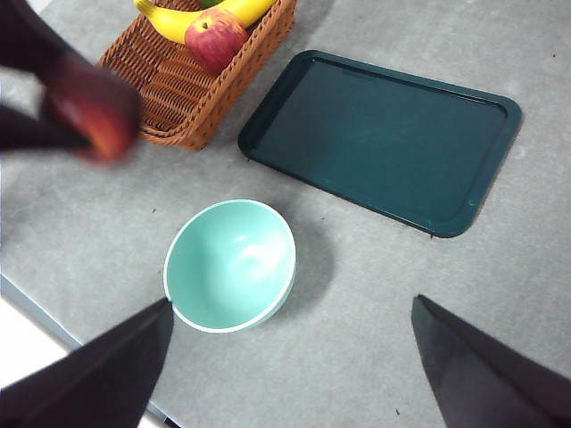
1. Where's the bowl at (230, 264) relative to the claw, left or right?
left
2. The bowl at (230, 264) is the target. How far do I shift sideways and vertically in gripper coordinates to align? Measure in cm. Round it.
6 left; 12 down
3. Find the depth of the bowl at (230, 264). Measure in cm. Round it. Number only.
40
